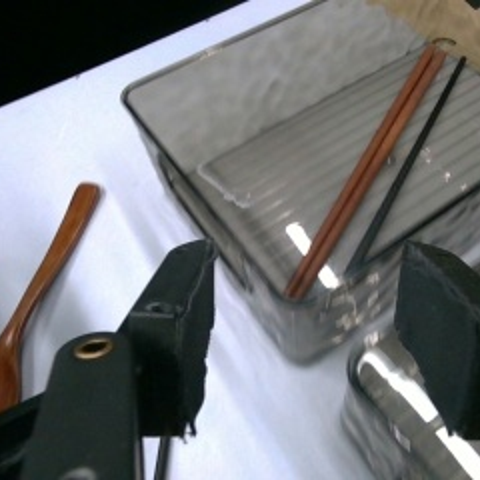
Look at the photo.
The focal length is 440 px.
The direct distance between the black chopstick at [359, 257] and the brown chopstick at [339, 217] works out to 0.029 m.
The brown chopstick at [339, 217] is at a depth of 0.257 m.
